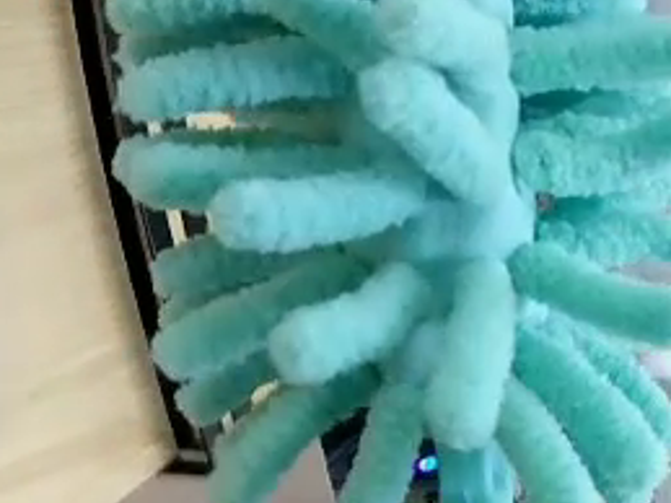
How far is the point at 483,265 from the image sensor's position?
0.10 m

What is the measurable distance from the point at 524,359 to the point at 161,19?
2.19 inches

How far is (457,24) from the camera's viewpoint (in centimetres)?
9.1

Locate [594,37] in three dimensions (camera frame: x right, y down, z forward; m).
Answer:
(0.028, -0.024, 0.101)

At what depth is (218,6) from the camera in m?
0.10

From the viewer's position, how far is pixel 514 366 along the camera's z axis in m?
0.10

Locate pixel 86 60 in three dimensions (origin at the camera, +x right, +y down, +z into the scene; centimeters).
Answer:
(-7.6, -5.8, 27.6)

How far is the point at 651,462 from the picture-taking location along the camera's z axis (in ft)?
0.34

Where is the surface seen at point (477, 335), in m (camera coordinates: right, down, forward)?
(0.015, 0.009, 0.097)

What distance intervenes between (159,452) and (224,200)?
0.700 ft

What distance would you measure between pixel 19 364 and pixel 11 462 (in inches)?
1.03

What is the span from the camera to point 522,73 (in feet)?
0.33

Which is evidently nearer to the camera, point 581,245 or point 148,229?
point 581,245

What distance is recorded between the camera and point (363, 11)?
94 mm

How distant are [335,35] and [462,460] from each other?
0.170 feet

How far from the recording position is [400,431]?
105 mm

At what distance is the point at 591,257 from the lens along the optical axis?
109 mm

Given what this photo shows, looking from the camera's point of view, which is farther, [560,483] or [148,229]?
[148,229]

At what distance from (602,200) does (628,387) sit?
0.93 inches

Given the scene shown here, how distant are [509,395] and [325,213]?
30 millimetres

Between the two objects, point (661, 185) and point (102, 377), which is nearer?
point (661, 185)
